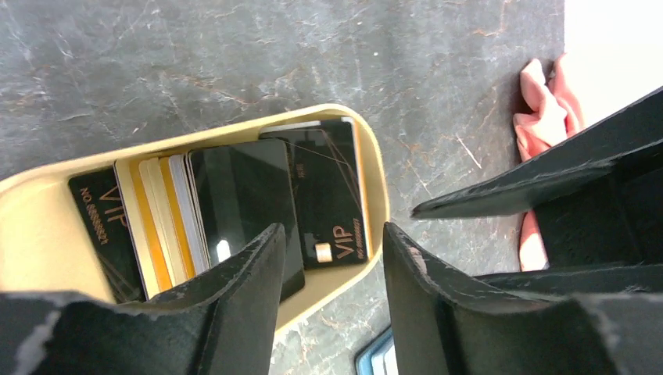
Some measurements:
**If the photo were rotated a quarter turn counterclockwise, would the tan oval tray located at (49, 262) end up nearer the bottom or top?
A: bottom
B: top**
A

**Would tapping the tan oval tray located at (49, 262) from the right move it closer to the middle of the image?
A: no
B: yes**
A

